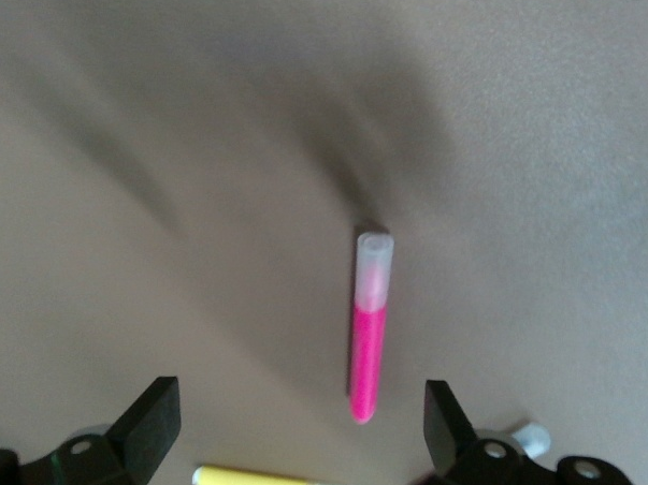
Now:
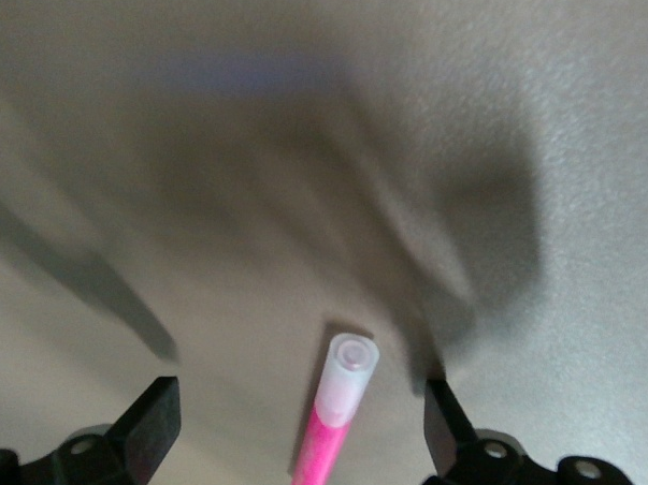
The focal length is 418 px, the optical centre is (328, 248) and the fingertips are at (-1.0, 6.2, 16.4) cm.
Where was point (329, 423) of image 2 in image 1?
[368, 309]
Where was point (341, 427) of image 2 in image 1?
[378, 309]
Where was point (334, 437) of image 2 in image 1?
[374, 321]
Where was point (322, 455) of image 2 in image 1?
[368, 346]
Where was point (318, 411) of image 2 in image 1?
[357, 303]
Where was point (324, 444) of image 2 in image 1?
[368, 332]
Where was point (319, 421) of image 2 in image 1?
[360, 311]
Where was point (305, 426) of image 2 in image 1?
[351, 329]
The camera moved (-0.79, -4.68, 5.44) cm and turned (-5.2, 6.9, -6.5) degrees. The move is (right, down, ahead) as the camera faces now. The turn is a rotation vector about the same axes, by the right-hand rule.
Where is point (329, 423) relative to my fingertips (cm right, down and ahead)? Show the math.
In image 1: (368, 309)
Lens distortion: small
With the camera's turn undone = (368, 309) rotated by (5.2, -6.9, 6.5) degrees = (313, 272)
Shift in y = 272 - 423 = -151 px
Pixels from centre = 272 - 248 = 24 px
Depth = (focal length * move down - pixels from centre * move ahead) / shift = (418 * (-4.68) - 24 * 5.44) / (-151) = (-1956.24 - 130.56) / (-151) = -2086.8 / (-151) = 13.8 cm
Right of the camera = (x - centre x) * depth / focal length = (329 - 328) * 13.8 / 418 = 0.0 cm
Down from the camera = (y - centre y) * depth / focal length = (423 - 248) * 13.8 / 418 = 5.8 cm
Offset = (right, down, depth) - fingertips = (0.0, 5.8, 13.8) - (-1.0, 6.2, 16.4) = (1.0, -0.4, -2.6) cm
Between the fingers? maybe
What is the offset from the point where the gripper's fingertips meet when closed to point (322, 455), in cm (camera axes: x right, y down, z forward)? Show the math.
In image 1: (368, 346)
Lens distortion: small
With the camera's turn undone = (368, 346) rotated by (5.2, -6.9, 6.5) degrees = (308, 308)
Shift in y = 308 - 455 = -147 px
Pixels from centre = 308 - 248 = 60 px
Depth = (focal length * move down - pixels from centre * move ahead) / shift = (418 * (-4.68) - 60 * 5.44) / (-147) = (-1956.24 - 326.4) / (-147) = -2282.64 / (-147) = 15.5 cm
Right of the camera = (x - centre x) * depth / focal length = (322 - 328) * 15.5 / 418 = -0.2 cm
Down from the camera = (y - centre y) * depth / focal length = (455 - 248) * 15.5 / 418 = 7.7 cm
Offset = (right, down, depth) - fingertips = (-0.2, 7.7, 15.5) - (-1.0, 6.2, 16.4) = (0.8, 1.5, -0.9) cm
Between the fingers? maybe
